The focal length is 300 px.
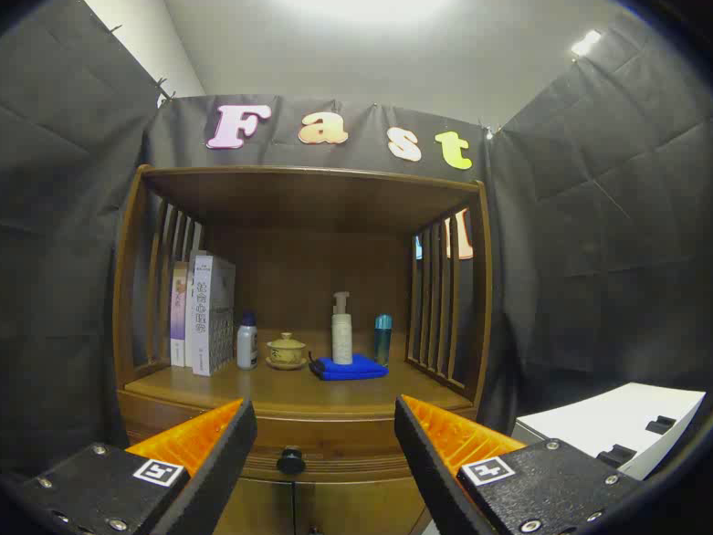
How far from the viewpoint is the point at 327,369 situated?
0.53m

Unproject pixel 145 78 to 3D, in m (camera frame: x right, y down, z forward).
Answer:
(-1.066, -1.179, 0.954)

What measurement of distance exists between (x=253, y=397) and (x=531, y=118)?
69.34 inches

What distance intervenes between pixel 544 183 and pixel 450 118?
81.1 centimetres

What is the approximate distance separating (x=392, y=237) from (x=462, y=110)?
6.327 feet

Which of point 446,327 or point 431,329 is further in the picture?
point 431,329

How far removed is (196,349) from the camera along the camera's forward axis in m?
0.46

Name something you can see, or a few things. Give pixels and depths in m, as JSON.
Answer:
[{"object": "lidded tea cup", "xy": [286, 351], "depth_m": 0.566}, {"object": "blue cylinder", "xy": [382, 338], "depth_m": 0.636}, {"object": "drawer", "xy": [325, 449], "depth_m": 0.337}, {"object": "pump bottle", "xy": [341, 329], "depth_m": 0.630}, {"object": "folded blue cloth", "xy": [350, 368], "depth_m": 0.546}, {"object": "small white bottle", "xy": [247, 341], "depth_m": 0.544}]

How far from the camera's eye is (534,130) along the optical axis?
1162mm

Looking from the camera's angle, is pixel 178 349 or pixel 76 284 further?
pixel 76 284

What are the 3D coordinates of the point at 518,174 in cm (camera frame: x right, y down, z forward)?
(81.0, -52.1, 125.8)

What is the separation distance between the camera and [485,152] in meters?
1.52

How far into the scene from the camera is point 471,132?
1546mm

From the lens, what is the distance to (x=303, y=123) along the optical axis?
51.88 inches

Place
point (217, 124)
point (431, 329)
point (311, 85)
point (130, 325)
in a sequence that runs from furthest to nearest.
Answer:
point (311, 85), point (217, 124), point (431, 329), point (130, 325)

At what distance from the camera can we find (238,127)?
123.8 centimetres

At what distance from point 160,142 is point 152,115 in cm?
26.3

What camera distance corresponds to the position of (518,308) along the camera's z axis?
110.7cm
